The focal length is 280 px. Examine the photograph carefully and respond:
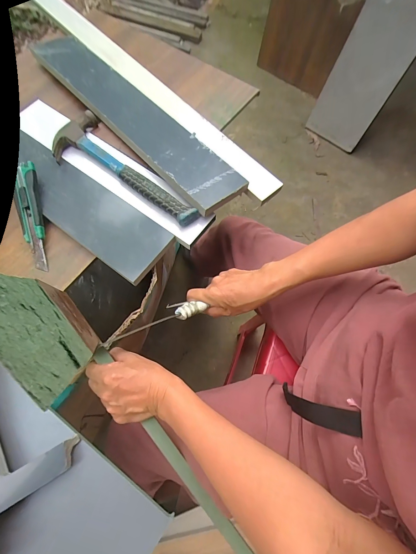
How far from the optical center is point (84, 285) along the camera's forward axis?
0.813 m

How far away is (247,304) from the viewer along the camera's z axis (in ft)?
1.263

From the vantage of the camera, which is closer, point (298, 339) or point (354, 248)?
point (354, 248)

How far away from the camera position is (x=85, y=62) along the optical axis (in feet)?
1.807

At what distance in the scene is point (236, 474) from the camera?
24.2cm

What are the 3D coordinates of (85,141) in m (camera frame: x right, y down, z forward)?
(-0.205, -0.227, 0.458)

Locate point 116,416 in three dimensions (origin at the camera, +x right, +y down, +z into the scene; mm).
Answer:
(-112, 171, 336)

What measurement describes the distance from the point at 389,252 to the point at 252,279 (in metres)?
0.168

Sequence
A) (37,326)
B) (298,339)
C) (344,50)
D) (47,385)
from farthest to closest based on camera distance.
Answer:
(344,50) > (298,339) > (37,326) > (47,385)

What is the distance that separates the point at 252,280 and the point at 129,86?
45.2cm

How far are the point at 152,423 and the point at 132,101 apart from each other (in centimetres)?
53.5

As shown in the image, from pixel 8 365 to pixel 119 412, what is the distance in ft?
0.828

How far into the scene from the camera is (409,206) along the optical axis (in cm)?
31.2

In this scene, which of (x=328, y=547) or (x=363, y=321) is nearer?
(x=328, y=547)

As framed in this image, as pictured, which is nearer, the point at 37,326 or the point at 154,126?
the point at 37,326

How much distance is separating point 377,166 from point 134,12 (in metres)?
1.831

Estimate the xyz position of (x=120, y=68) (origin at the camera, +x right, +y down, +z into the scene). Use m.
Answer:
(-0.174, -0.413, 0.544)

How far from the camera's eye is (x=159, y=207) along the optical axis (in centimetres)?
41.8

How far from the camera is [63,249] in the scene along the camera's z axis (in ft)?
1.391

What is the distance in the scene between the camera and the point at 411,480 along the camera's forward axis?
0.525ft

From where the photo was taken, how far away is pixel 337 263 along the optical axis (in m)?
0.348

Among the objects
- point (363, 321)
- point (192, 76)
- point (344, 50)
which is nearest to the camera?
point (363, 321)

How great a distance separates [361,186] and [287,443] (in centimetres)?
128.1
